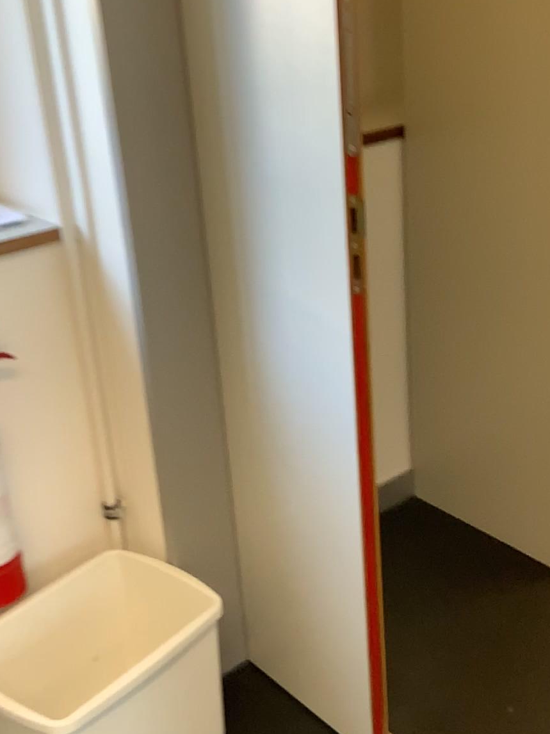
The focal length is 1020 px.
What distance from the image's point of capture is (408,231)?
2.47 m

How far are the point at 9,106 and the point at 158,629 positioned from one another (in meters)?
1.05

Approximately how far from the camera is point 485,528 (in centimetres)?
254

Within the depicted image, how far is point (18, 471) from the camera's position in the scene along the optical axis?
6.63ft

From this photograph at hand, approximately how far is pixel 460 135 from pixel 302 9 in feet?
2.83

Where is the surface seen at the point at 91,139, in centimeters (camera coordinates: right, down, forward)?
(-32, -39, 177)

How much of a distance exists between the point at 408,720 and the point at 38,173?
127cm

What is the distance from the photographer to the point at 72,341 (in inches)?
78.5

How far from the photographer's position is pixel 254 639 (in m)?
2.17

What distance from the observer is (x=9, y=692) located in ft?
5.78

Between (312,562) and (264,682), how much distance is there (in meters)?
0.41

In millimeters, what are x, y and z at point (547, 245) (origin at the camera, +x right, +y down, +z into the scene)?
(575, -256, 2135)

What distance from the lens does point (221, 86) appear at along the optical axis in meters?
1.66

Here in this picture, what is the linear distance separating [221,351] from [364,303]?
0.71m

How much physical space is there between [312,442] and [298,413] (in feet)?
0.18

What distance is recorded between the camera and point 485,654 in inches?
85.2

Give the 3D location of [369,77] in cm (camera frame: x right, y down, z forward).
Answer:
(24, -74, 257)

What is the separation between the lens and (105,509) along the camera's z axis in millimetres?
2174
